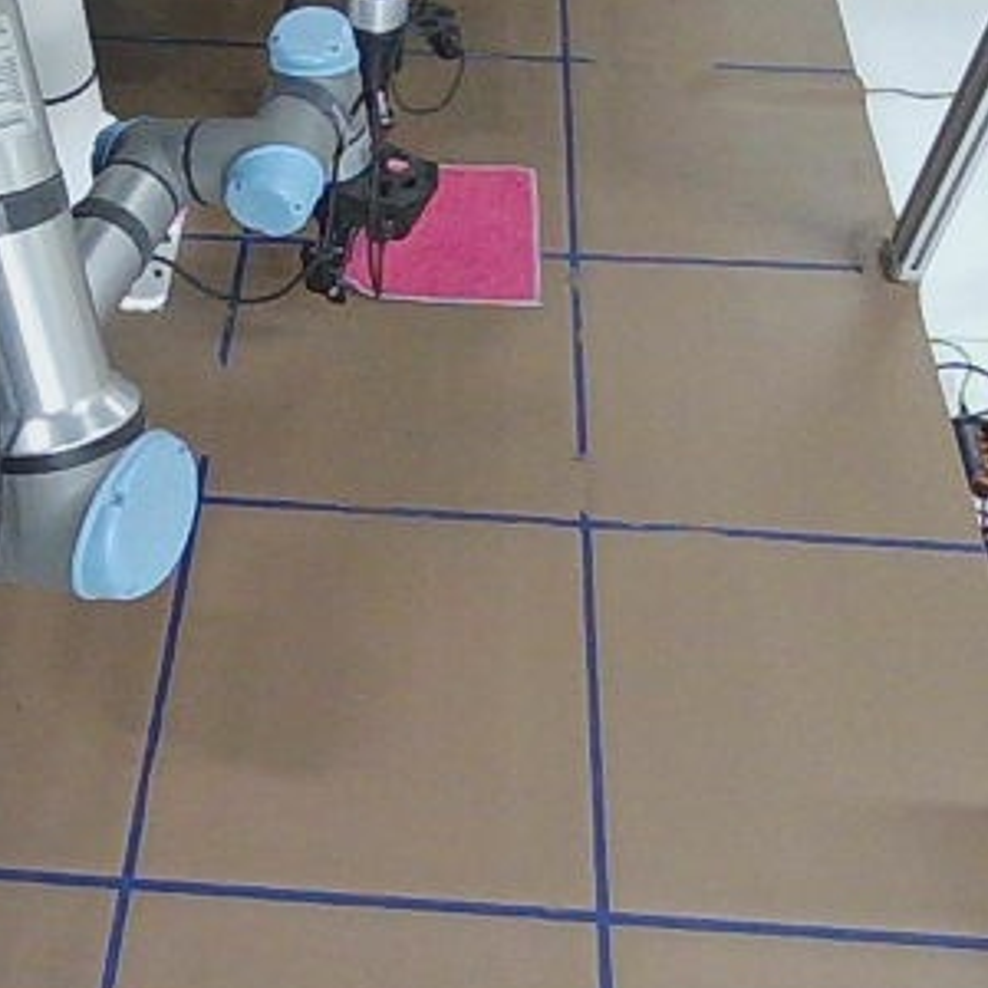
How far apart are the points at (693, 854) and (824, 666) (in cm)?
24.1
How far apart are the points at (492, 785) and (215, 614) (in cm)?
31.2
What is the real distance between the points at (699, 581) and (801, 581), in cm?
10.0
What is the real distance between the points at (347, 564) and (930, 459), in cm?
62.8
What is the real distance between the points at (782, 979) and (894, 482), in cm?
55.0
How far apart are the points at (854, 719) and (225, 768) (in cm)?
57.4
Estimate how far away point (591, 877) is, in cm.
102.6
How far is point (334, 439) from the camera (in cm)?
130.4
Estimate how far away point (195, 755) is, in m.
1.090
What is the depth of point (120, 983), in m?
0.977
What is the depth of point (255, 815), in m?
1.061
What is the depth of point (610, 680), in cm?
113.3
